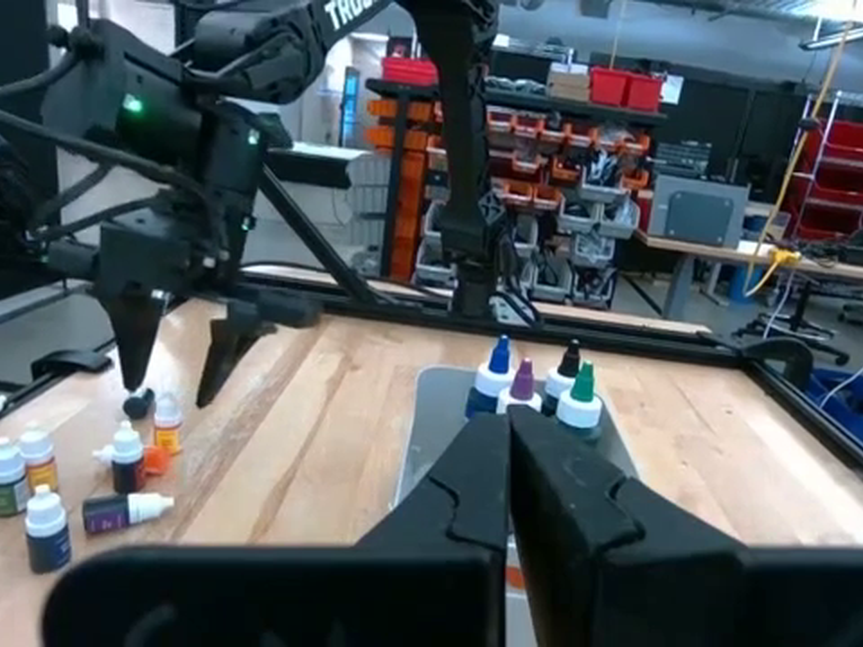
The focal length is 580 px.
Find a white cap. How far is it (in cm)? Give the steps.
Location: (44, 505)
Edges: (45, 486), (45, 536)
Size in the image = 536 - 486 = 50 px
Actual size ≈ 2.6 cm
Distance = focal length × actual size / size in the image = 580 × 2.6 / 50 = 30.2 cm
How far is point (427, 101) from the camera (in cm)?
233.5
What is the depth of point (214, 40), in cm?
38.8
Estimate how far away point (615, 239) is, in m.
2.23
